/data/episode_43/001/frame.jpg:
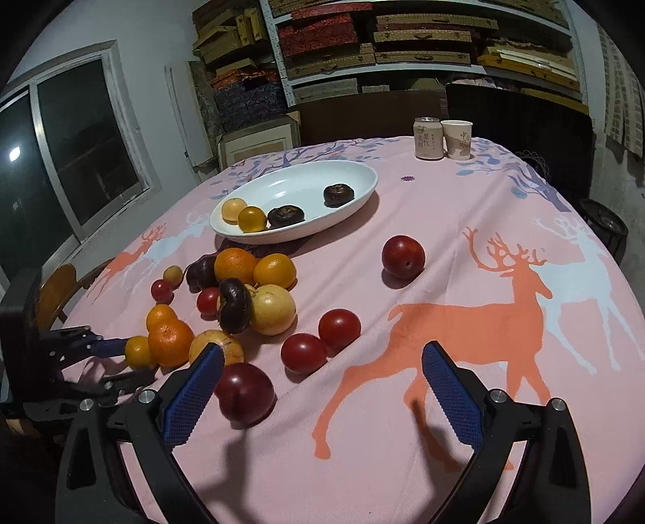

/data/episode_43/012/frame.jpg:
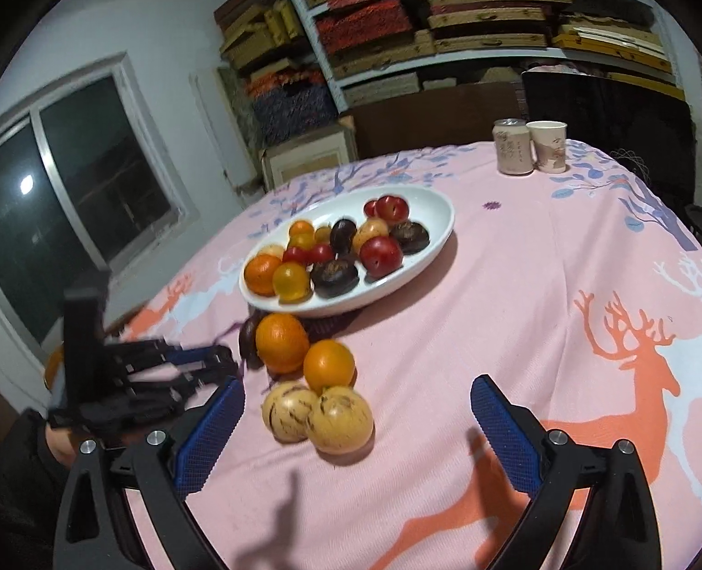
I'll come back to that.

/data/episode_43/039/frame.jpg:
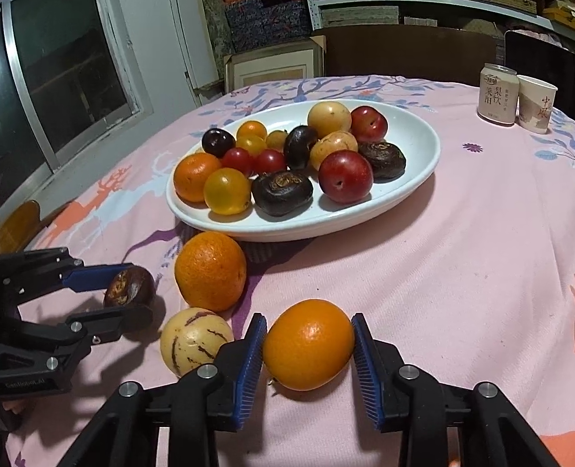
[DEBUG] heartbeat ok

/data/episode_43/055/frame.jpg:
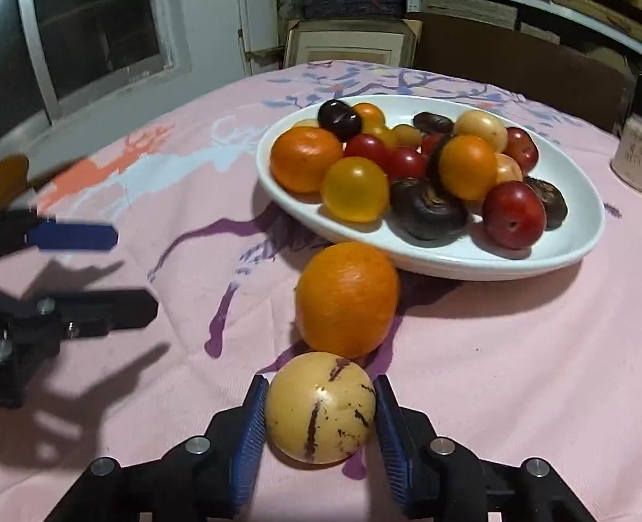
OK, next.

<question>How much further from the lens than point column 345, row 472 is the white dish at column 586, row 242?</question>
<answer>Depth difference is 34 mm.</answer>
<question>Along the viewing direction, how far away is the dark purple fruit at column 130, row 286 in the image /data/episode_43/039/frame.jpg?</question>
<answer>Roughly 146 mm from the viewpoint.</answer>
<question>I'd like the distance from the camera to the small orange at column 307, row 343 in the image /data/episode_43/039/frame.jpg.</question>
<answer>That's 95 mm.</answer>
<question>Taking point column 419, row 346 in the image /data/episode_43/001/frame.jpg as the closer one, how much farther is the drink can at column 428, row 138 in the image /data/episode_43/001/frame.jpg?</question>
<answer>262 mm, approximately.</answer>
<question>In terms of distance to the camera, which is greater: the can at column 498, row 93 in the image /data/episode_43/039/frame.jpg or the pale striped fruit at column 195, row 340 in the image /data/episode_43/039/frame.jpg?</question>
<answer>The farther one is the can.</answer>
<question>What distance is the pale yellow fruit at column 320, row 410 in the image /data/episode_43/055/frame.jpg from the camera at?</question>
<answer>It's 94 mm away.</answer>
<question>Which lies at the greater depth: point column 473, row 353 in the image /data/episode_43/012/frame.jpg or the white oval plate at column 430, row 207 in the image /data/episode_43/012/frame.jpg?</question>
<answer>The white oval plate at column 430, row 207 in the image /data/episode_43/012/frame.jpg is the more distant one.</answer>
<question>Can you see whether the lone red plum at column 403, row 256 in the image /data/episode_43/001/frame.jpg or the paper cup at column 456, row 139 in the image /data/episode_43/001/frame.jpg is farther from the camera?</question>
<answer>The paper cup is deeper.</answer>
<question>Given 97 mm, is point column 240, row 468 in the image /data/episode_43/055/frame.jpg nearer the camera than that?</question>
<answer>yes</answer>
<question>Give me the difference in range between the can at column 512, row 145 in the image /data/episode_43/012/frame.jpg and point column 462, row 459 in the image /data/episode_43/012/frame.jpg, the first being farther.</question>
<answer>Roughly 237 mm.</answer>
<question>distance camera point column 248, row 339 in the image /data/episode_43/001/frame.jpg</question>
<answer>I'd say 198 mm.</answer>
